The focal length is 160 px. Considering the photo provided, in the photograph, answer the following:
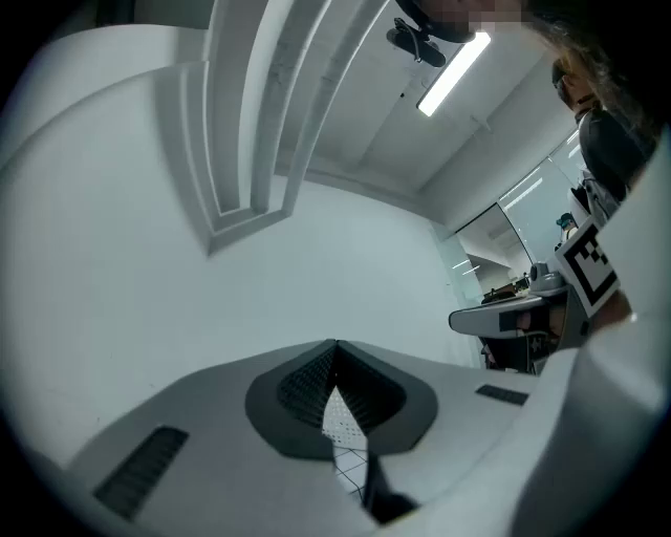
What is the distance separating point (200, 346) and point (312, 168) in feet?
6.658

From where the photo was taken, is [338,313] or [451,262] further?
[451,262]

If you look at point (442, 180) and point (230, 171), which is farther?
point (442, 180)

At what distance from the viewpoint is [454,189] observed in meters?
2.111

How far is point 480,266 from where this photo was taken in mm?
3246

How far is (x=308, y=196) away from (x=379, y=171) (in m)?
1.712

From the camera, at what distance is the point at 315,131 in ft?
2.210

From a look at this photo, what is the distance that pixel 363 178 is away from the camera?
2098 millimetres

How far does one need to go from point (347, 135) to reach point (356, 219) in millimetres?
1359

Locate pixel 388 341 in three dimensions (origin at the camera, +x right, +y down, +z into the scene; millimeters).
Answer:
(374, 527, 1028)

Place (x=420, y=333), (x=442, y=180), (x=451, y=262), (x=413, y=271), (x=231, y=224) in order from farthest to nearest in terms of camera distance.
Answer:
(x=442, y=180), (x=451, y=262), (x=413, y=271), (x=420, y=333), (x=231, y=224)

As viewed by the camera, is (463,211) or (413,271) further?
(463,211)

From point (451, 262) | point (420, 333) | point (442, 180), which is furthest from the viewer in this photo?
point (442, 180)

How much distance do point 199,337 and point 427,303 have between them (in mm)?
1718

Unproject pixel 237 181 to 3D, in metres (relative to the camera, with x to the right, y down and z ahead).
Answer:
(-0.628, -0.546, 0.848)

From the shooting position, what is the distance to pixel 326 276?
1.066m

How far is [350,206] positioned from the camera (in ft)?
4.973

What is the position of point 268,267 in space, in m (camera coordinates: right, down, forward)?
(-0.412, 0.006, 0.935)

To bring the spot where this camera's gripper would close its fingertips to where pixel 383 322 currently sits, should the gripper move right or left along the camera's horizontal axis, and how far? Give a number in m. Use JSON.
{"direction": "right", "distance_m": 0.335}

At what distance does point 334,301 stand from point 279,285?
364mm

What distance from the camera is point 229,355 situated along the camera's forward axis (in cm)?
64.9

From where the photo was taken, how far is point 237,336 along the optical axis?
70.8cm

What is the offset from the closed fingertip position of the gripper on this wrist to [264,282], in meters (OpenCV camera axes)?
(-0.427, 0.040, 0.778)

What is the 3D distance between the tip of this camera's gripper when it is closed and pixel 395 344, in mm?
1141

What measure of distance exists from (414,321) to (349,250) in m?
0.802

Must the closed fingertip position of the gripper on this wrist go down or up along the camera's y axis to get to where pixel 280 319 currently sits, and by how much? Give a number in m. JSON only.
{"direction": "down", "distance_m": 0.240}

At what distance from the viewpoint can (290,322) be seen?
848 millimetres
